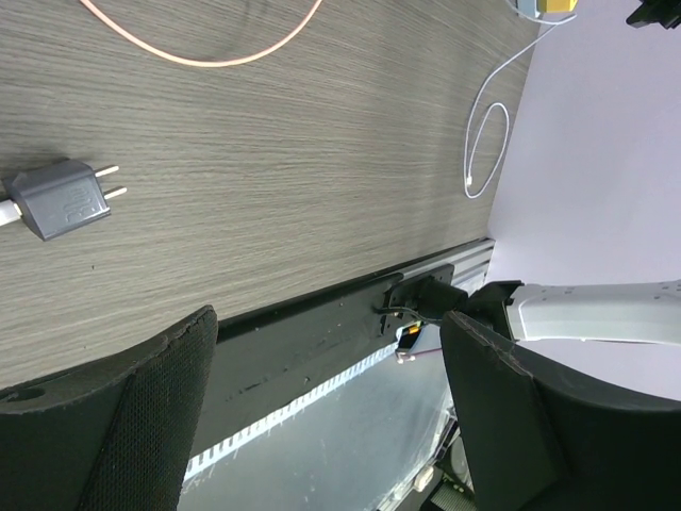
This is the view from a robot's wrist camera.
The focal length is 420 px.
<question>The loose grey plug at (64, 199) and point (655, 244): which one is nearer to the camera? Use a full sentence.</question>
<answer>Of the loose grey plug at (64, 199) and point (655, 244), nearest the camera position is the loose grey plug at (64, 199).</answer>
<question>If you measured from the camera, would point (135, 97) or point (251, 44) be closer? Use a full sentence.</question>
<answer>Comparing point (135, 97) with point (251, 44), the nearer to the camera is point (135, 97).</answer>
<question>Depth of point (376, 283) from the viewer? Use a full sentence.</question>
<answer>Looking through the camera, point (376, 283) is about 20.3 in away.</answer>
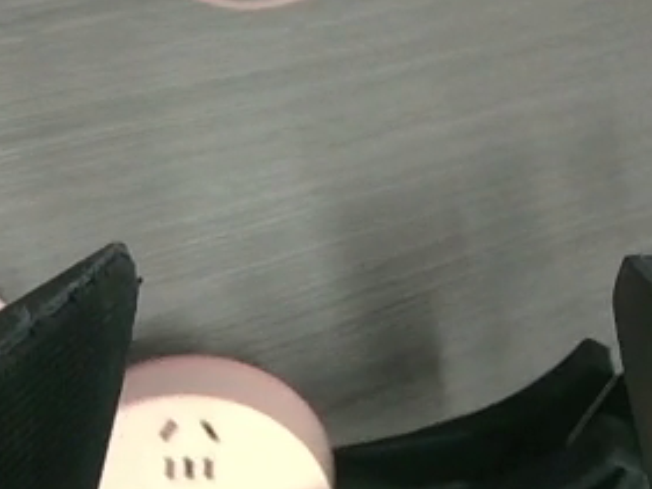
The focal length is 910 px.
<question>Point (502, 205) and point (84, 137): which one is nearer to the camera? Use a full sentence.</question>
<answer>Of point (502, 205) and point (84, 137), nearest the camera position is point (84, 137).</answer>
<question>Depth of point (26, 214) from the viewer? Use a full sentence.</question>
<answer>Looking through the camera, point (26, 214) is about 13.1 in away.</answer>
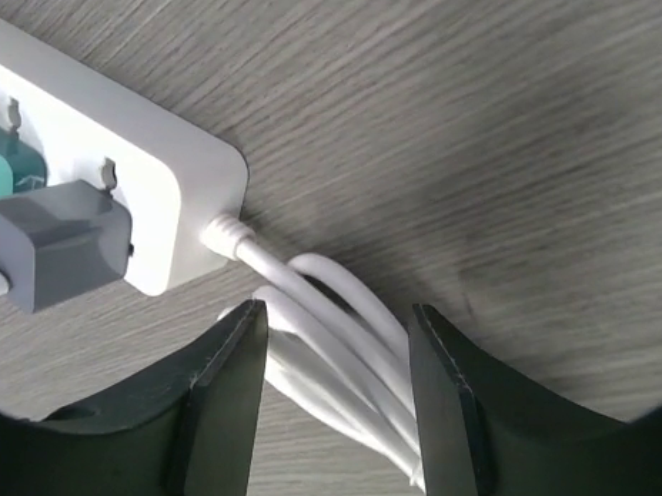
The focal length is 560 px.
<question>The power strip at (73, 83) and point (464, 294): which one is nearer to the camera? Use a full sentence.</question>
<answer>Of the power strip at (73, 83) and point (464, 294), nearest the camera position is point (464, 294).</answer>
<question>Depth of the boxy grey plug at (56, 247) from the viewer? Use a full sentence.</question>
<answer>Looking through the camera, the boxy grey plug at (56, 247) is about 6.2 in away.</answer>
